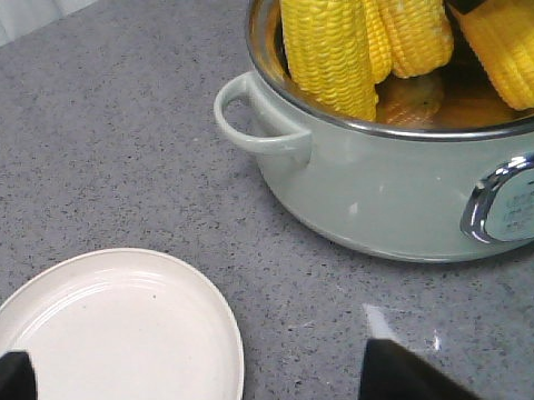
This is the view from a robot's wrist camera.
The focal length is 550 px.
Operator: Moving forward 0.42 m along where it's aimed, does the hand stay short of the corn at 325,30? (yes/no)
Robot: no
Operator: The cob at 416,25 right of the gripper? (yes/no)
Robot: yes
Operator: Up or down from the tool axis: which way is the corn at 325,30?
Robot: To aim directly at the corn at 325,30, the end effector must shift, in its own frame, up.
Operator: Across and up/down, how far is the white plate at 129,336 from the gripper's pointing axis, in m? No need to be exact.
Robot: Go 0.04 m to the left and 0.13 m down.
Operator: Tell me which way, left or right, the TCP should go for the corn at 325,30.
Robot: Right!
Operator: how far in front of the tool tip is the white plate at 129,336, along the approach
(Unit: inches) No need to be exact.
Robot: 10 in.
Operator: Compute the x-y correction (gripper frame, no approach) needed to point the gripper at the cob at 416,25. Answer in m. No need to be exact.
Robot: The alignment correction needed for the cob at 416,25 in the gripper's frame is 0.15 m to the right and 0.07 m up.
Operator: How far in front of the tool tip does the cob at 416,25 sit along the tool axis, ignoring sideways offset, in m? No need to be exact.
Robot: 0.30 m or so.
